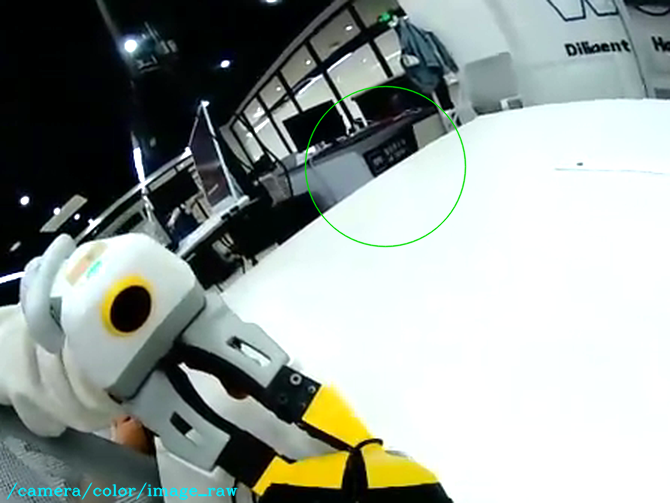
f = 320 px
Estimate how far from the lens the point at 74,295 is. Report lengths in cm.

The z-distance from the camera to the point at 74,295 is 9.9 centimeters.

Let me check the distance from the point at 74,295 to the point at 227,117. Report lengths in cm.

A straight line from the point at 74,295 to the point at 227,117 would be 581.7 centimeters long.

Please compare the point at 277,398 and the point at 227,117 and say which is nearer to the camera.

The nearer to the camera, of the point at 277,398 and the point at 227,117, is the point at 277,398.

